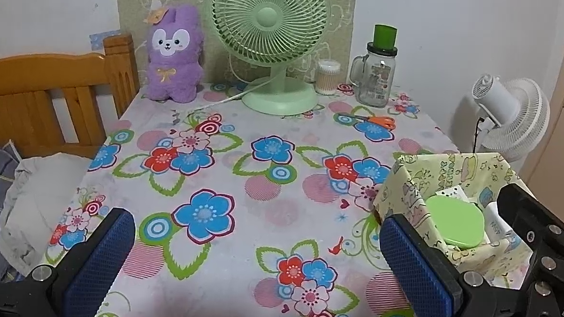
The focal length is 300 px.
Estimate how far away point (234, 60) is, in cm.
73.7
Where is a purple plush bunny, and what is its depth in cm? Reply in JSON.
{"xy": [176, 39], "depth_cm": 62.0}
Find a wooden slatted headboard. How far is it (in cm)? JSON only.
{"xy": [8, 96], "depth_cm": 67.9}
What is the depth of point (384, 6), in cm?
67.6
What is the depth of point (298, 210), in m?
0.391
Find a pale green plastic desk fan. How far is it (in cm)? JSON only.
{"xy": [270, 5], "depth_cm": 46.1}
